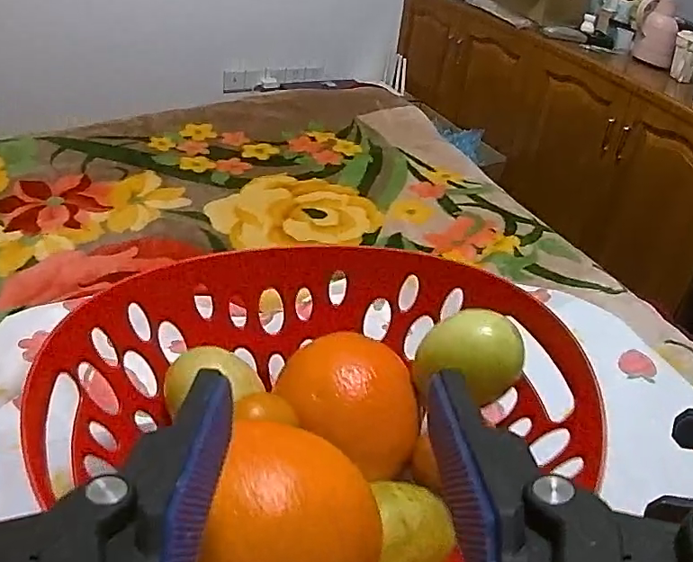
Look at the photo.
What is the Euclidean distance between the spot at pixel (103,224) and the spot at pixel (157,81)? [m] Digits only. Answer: 1.19
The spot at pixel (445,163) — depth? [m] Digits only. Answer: 1.27
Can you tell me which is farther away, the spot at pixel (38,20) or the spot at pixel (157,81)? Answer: spot at pixel (157,81)
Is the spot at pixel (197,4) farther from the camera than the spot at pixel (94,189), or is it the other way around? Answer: spot at pixel (197,4)
